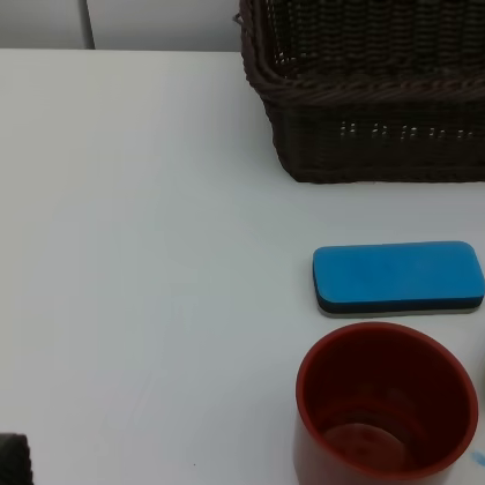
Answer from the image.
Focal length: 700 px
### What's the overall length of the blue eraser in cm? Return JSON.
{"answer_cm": 11.3}

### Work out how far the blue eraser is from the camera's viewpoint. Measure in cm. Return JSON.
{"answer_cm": 47.9}

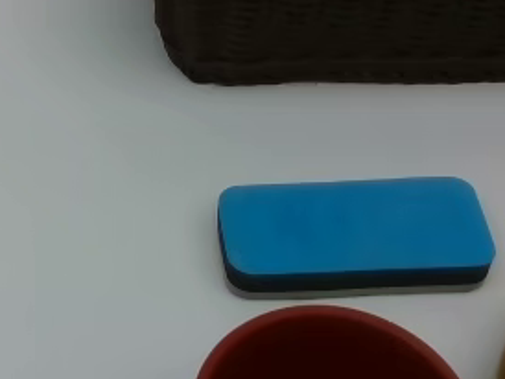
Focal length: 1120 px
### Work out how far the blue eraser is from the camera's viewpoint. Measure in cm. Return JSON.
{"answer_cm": 47.9}

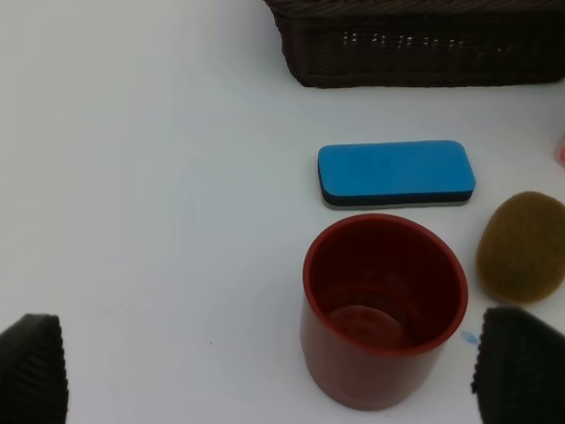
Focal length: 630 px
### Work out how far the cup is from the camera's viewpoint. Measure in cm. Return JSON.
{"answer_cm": 40.0}

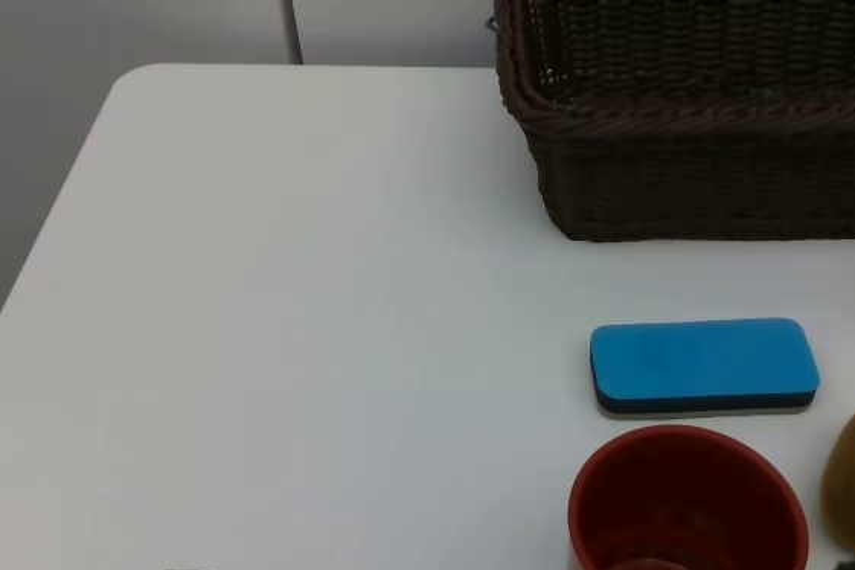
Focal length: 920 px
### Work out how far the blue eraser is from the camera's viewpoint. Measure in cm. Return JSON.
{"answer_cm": 48.0}

